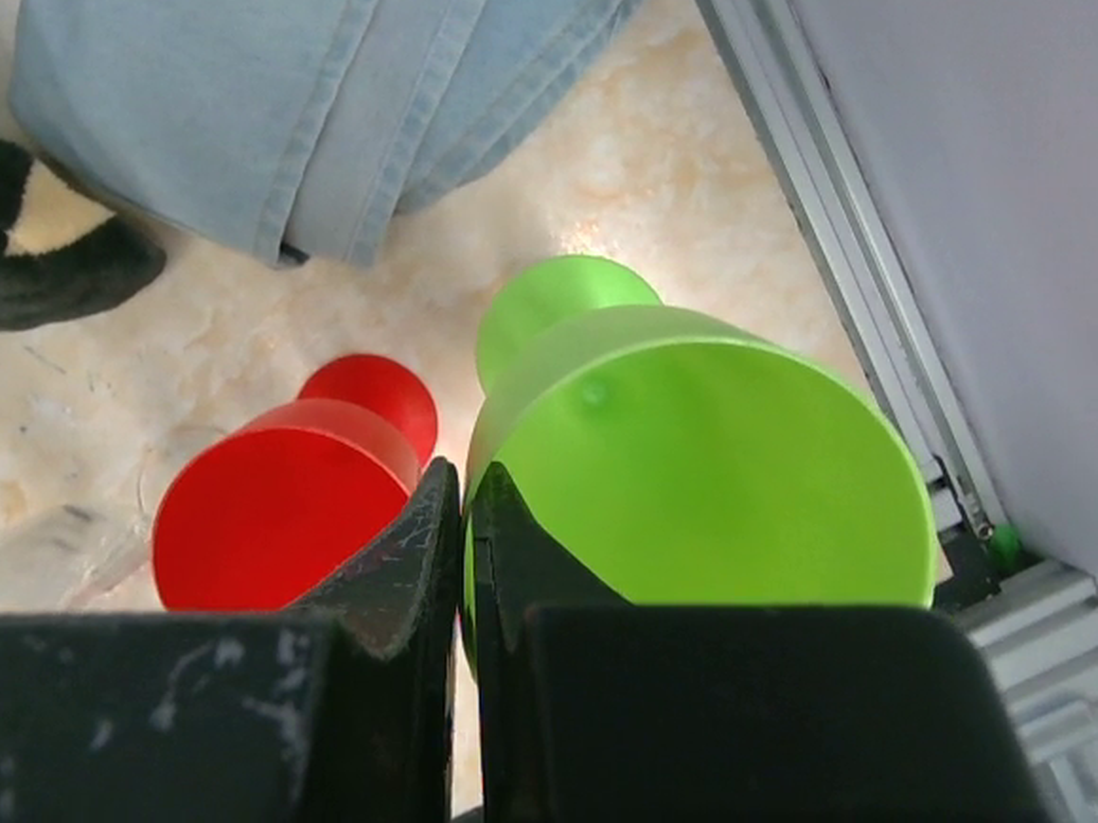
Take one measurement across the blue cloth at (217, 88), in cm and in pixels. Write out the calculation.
Real span ≈ 25.3 cm
Edges: (12, 88), (566, 88)
Span in pixels = 566 - 12 = 554 px
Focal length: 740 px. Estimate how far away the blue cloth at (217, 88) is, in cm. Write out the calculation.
Depth = focal length × real span / span in pixels = 740 × 25.3 / 554 = 33.8 cm
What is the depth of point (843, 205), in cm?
38.6
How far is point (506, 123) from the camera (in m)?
0.324
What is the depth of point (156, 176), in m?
0.327
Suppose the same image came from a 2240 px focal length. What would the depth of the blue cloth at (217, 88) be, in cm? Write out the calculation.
Depth = focal length × real span / span in pixels = 2240 × 25.3 / 554 = 102.3 cm
